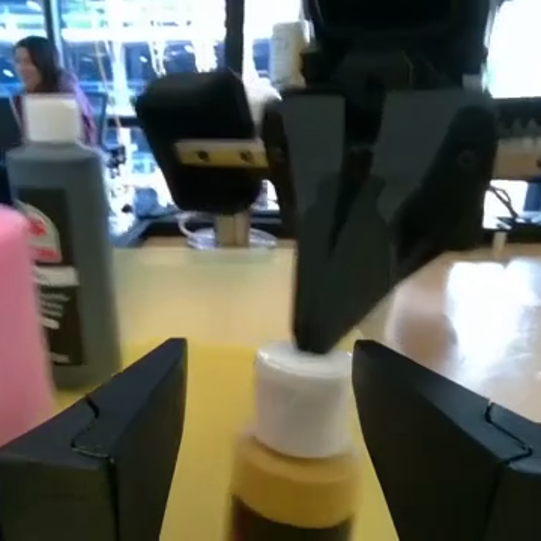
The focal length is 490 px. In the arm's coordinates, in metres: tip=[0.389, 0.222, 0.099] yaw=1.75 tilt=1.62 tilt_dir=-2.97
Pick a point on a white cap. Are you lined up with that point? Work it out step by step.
White cap: pixel (302, 414)
Going straight down, the gripper lands at: (268, 374)
Gap right in the image ≈ 0.007 m
Gap up in the image ≈ -0.005 m
Image right, in the arm's axes = (cos(yaw), sin(yaw)) = (cos(1.75), sin(1.75)) = (-0.178, 0.984)
Image up, in the arm's axes = (-sin(yaw), cos(yaw)) = (-0.984, -0.178)
Move = gap right × image right + gap up × image up = 0.007 × (-0.178, 0.984) + (-0.005) × (-0.984, -0.178) = (0.004, 0.008) m
Goal = tip + move = (0.389, 0.222) + (0.004, 0.008) = (0.393, 0.230) m
Distance to move = √(0.004² + 0.008²) = 0.009 m
Lined up (within 0.02 m)? 0.009 < 0.02, so yes
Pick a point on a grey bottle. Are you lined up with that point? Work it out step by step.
Grey bottle: pixel (72, 248)
Going straight down, the gripper lands at: (268, 374)
Gap right in the image ≈ -0.091 m
Gap up in the image ≈ 0.154 m
Image right, in the arm's axes = (cos(yaw), sin(yaw)) = (cos(1.75), sin(1.75)) = (-0.178, 0.984)
Image up, in the arm's axes = (-sin(yaw), cos(yaw)) = (-0.984, -0.178)
Move = gap right × image right + gap up × image up = -0.091 × (-0.178, 0.984) + 0.154 × (-0.984, -0.178) = (-0.135, -0.117) m
Goal = tip + move = (0.389, 0.222) + (-0.135, -0.117) = (0.254, 0.105) m
Distance to move = √((-0.135)² + (-0.117)²) = 0.179 m
Lined up (within 0.02 m)? 0.179 ≥ 0.02, so no
